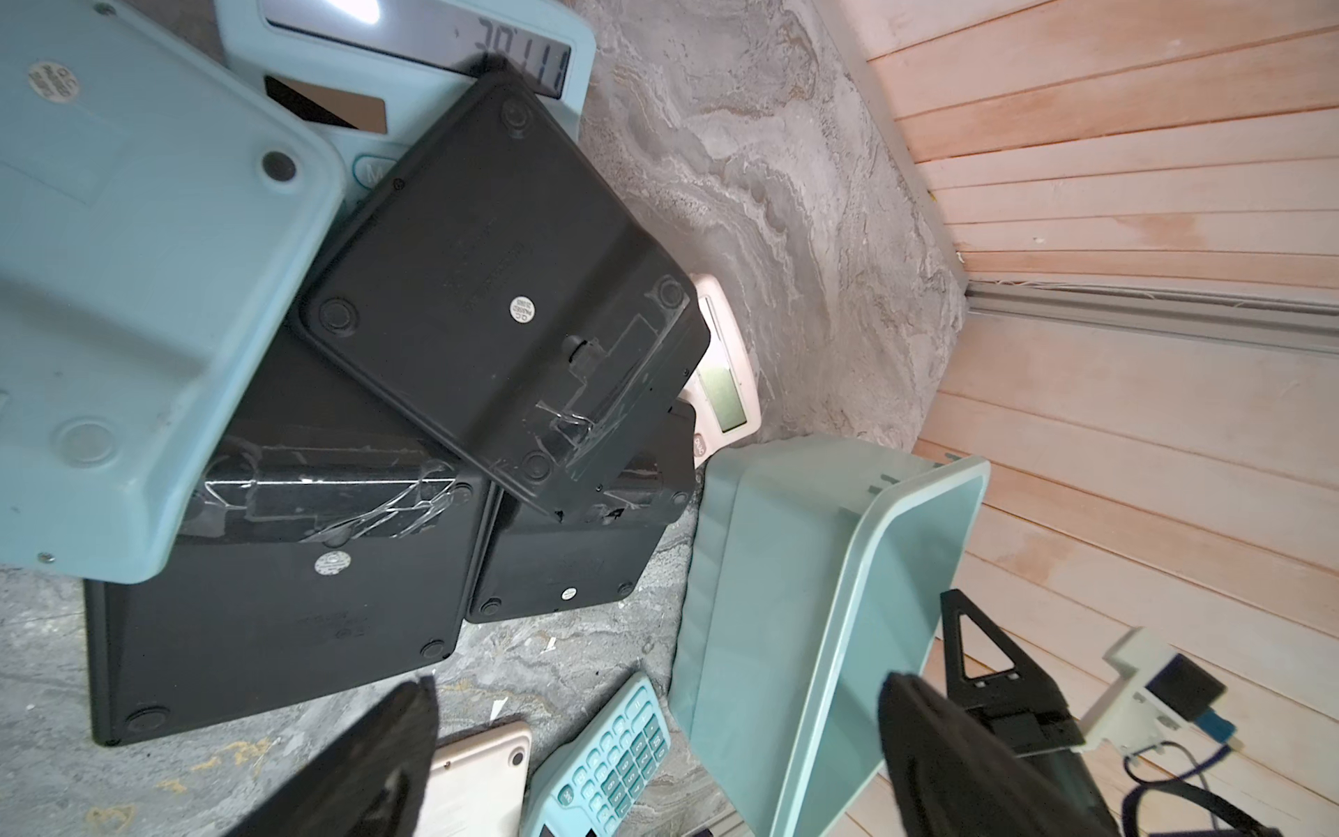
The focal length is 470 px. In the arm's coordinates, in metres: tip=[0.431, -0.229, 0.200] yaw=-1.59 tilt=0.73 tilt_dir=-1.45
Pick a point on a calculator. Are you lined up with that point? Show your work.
Calculator: pixel (588, 786)
Where the gripper would land if lowered vertically: (435, 462)
Gap right in the image: about 0.068 m
Gap up in the image: about -0.282 m
Image right, in the arm's axes = (cos(yaw), sin(yaw)) = (cos(-1.59), sin(-1.59)) = (-0.019, -1.000)
Image up, in the arm's axes = (-sin(yaw), cos(yaw)) = (1.000, -0.019)
Move = gap right * image right + gap up * image up = 0.068 * (-0.019, -1.000) + (-0.282) * (1.000, -0.019) = (-0.283, -0.063) m
Goal = tip + move = (0.431, -0.229) + (-0.283, -0.063) = (0.148, -0.292) m
Length of the move = sqrt((-0.283)^2 + (-0.063)^2) = 0.290 m
Lined up (within 0.02 m)? 0.290 >= 0.02, so no
